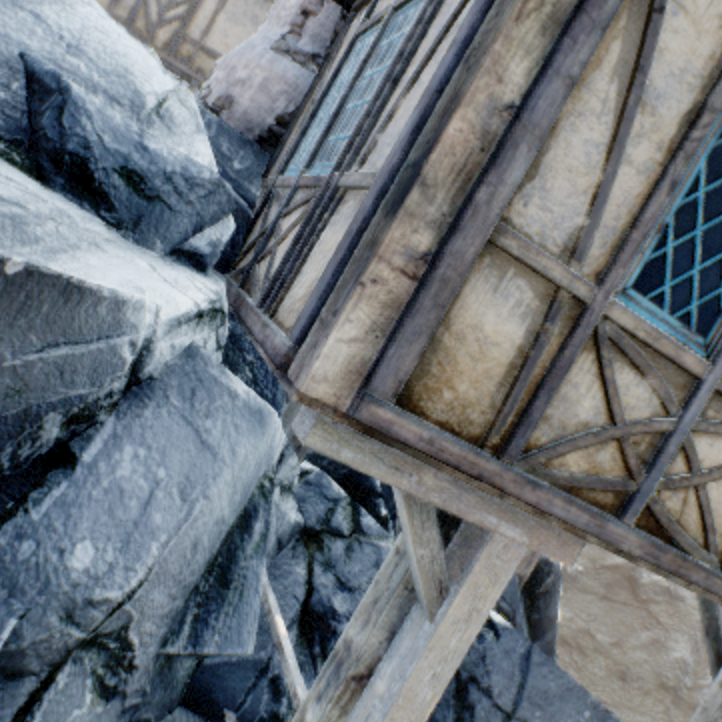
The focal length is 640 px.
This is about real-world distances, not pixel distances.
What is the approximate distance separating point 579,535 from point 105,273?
2.84m

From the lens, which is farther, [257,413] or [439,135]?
[257,413]

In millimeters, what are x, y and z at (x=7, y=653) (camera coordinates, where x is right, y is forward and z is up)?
(-1604, 2896, -1310)

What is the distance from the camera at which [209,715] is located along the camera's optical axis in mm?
5291

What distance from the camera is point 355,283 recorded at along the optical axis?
9.12 ft

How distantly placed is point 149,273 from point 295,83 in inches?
132

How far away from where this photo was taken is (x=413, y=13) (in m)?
4.07

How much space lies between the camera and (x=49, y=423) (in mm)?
3066

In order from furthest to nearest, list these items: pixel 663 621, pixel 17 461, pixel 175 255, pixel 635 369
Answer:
pixel 663 621, pixel 175 255, pixel 635 369, pixel 17 461

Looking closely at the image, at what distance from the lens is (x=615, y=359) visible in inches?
128

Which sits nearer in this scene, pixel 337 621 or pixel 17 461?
pixel 17 461

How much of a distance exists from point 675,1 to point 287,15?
451cm

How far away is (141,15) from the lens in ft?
40.9

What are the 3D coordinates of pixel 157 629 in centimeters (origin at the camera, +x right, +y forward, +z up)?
(-123, 388, -160)

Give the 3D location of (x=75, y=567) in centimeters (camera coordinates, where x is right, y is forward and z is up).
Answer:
(-140, 312, -99)

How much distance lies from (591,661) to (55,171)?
2423 cm

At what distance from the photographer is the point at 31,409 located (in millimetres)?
2903

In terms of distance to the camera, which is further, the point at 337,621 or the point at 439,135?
the point at 337,621

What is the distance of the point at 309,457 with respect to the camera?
8389 millimetres

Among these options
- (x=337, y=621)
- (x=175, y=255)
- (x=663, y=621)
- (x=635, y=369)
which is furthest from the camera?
(x=663, y=621)

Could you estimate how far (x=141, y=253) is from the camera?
387cm

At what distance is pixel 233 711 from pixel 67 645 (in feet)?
8.87

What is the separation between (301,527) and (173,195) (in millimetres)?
3743
